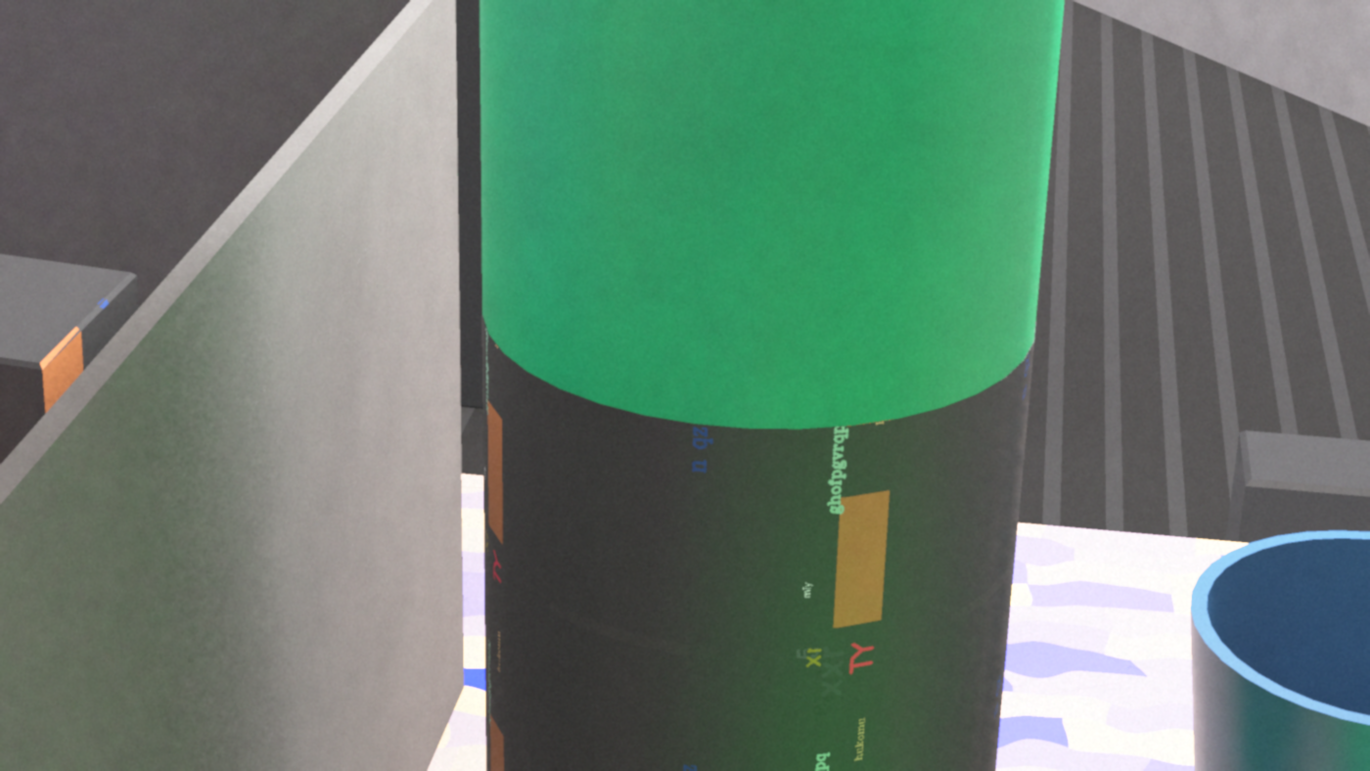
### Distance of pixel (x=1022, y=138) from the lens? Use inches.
14.7 in

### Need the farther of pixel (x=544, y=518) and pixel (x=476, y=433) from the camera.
pixel (x=476, y=433)

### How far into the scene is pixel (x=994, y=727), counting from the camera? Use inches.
16.9 in

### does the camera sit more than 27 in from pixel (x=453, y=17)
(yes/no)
no

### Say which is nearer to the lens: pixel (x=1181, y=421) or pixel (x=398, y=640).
pixel (x=398, y=640)

